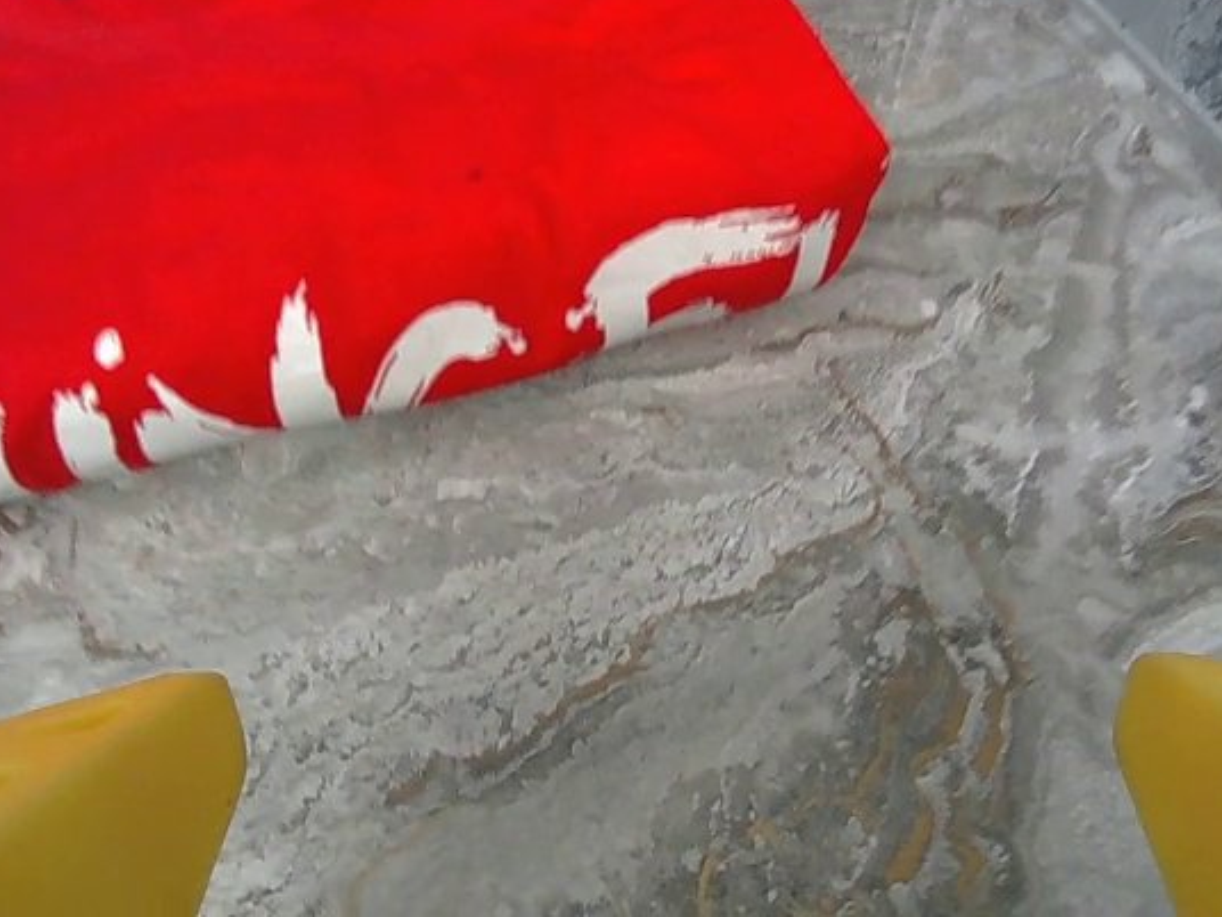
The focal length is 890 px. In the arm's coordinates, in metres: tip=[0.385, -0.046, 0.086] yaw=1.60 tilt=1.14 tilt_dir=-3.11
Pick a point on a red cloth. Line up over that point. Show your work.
Red cloth: pixel (375, 153)
Where the gripper would land: (679, 851)
Offset right in the picture: about -0.063 m
Offset up in the picture: about 0.128 m
Picture right, in the arm's axes = (cos(yaw), sin(yaw)) = (cos(1.60), sin(1.60)) = (-0.029, 1.000)
Picture up, in the arm's axes = (-sin(yaw), cos(yaw)) = (-1.000, -0.029)
Move = offset right * picture right + offset up * picture up = -0.063 * (-0.029, 1.000) + 0.128 * (-1.000, -0.029) = (-0.126, -0.067) m
Goal = tip + move = (0.385, -0.046) + (-0.126, -0.067) = (0.259, -0.113) m
Distance to move = sqrt((-0.126)^2 + (-0.067)^2) = 0.143 m
Already lined up (within 0.02 m)? 0.143 >= 0.02, so no
